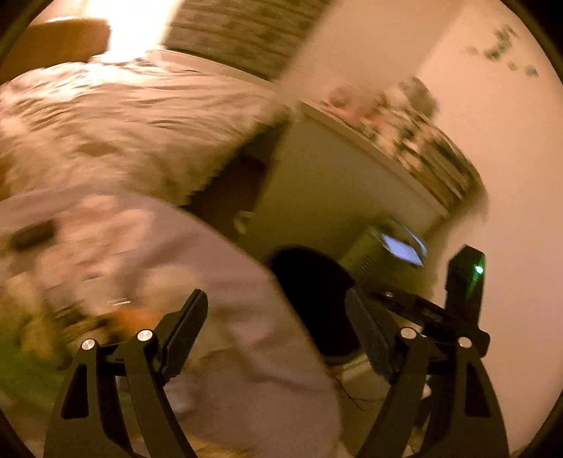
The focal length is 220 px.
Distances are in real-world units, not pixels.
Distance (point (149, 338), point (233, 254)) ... 217 millimeters
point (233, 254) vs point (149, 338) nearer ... Point (149, 338)
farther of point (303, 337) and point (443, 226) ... Point (443, 226)
